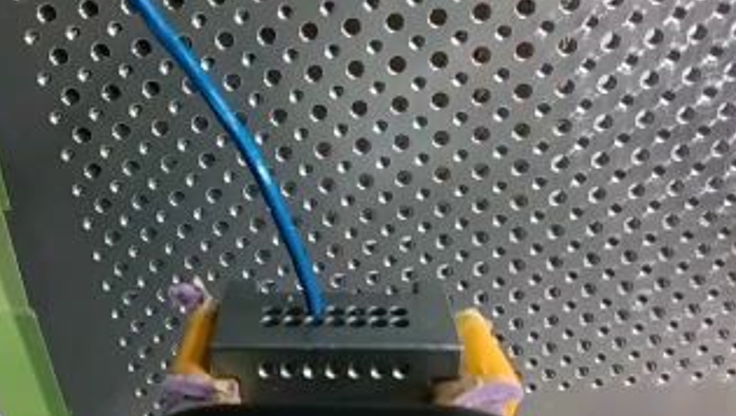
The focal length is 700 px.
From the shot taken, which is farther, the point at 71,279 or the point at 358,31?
the point at 71,279

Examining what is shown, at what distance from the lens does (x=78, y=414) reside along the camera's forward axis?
436mm

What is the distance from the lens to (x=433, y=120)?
356 mm

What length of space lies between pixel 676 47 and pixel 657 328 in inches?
6.55

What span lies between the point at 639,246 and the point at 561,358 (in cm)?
8.4

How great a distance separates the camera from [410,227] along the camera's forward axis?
383mm

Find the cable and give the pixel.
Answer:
(223, 111)

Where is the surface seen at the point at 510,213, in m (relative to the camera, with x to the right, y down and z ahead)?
(0.076, 0.003, 0.382)

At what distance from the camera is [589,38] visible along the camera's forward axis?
341 millimetres

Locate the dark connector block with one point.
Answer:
(332,344)

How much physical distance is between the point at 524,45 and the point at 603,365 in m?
0.21

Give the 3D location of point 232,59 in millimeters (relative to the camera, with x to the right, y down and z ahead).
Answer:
(-65, -71, 337)

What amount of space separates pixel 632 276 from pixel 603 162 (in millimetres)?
74

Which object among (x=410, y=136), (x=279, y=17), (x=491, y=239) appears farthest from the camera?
(x=491, y=239)

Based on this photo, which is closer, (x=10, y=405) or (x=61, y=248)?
(x=61, y=248)

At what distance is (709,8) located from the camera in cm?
33.7

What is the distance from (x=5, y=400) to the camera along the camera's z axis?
428 mm

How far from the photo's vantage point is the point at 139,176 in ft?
1.19

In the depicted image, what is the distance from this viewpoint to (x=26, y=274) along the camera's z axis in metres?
0.39
